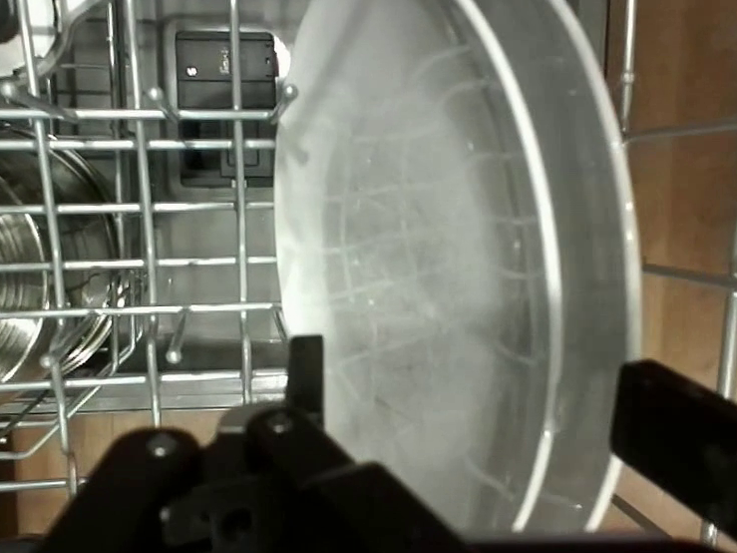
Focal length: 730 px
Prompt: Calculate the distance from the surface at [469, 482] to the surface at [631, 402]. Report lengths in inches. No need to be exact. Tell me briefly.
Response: 2 in or so.

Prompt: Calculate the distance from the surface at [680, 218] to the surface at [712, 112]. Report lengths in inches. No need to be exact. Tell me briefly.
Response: 6 in or so.

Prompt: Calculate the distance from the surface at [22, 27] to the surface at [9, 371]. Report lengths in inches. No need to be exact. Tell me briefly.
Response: 12 in or so.

